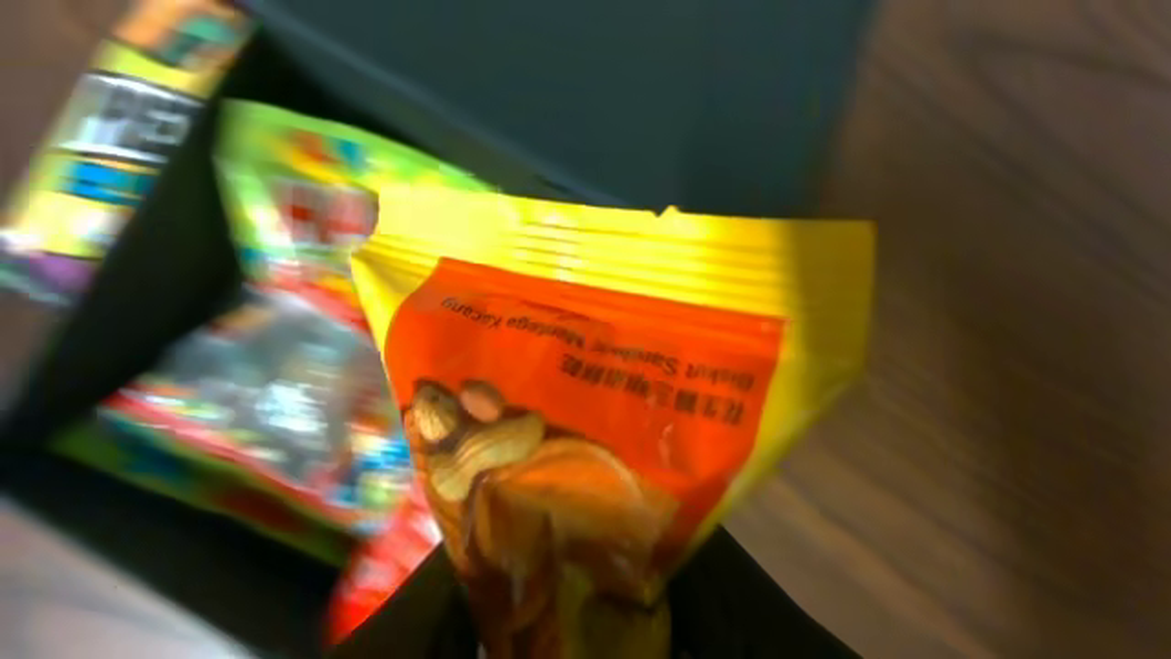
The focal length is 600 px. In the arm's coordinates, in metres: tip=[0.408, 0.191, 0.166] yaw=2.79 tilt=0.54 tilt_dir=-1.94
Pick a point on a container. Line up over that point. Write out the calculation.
Container: at (165, 275)
Where the gripper would land: (577, 447)
Error right in the image: about -0.159 m
Error up in the image: about 0.068 m
Image right, in the arm's axes = (cos(yaw), sin(yaw)) = (cos(2.79), sin(2.79)) = (-0.939, 0.344)
Image up, in the arm's axes = (-sin(yaw), cos(yaw)) = (-0.344, -0.939)
Move = error right * image right + error up * image up = -0.159 * (-0.939, 0.344) + 0.068 * (-0.344, -0.939) = (0.126, -0.119) m
Goal = tip + move = (0.408, 0.191) + (0.126, -0.119) = (0.534, 0.072) m
Distance to move = sqrt(0.126^2 + (-0.119)^2) = 0.173 m
Already lined up (within 0.02 m)? 0.173 >= 0.02, so no
